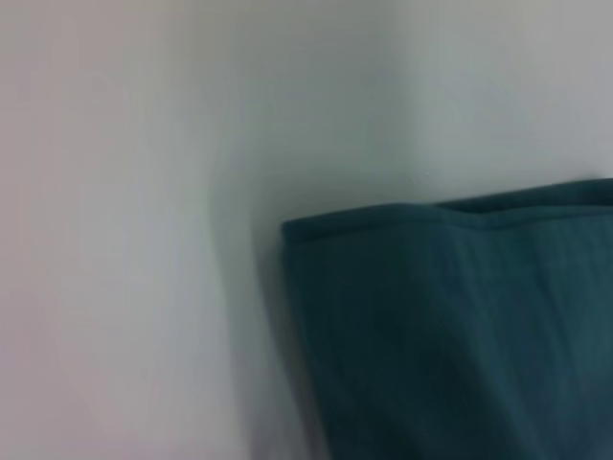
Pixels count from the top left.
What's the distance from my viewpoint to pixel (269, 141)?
The depth is 21.6 centimetres.
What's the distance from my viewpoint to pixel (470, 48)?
The depth is 29.9 centimetres.
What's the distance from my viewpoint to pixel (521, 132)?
The depth is 31.0 centimetres.
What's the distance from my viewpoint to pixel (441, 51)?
The depth is 28.5 centimetres.
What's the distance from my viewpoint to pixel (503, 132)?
The depth is 30.1 centimetres.
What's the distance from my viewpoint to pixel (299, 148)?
The depth is 22.4 centimetres.
